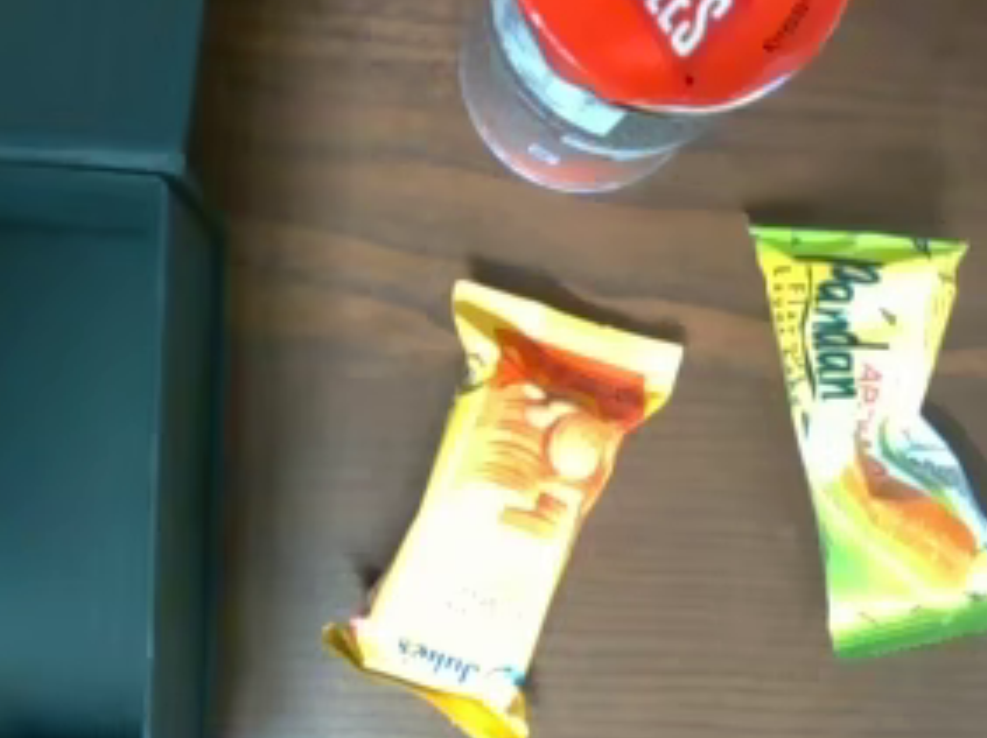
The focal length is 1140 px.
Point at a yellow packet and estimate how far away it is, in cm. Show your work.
Position in the image: (565, 386)
Edge pixels: (426, 696), (571, 317)
Size in pixels = √((571 − 426)² + (696 − 317)²) = 406 px
Real size ≈ 10.9 cm
Depth = focal length × real size ÷ size in pixels = 1140 × 10.9 ÷ 406 = 30.6 cm
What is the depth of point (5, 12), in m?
0.235
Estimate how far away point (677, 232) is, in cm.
32.2
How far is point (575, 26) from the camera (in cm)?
21.6
